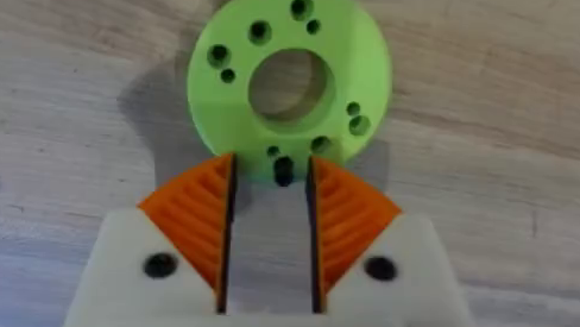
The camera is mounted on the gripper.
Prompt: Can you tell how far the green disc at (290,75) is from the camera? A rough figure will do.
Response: 202mm

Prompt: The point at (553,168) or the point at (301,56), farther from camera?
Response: The point at (553,168)

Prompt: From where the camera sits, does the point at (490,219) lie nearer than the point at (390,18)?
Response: No

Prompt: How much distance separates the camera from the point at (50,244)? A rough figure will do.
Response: 217mm

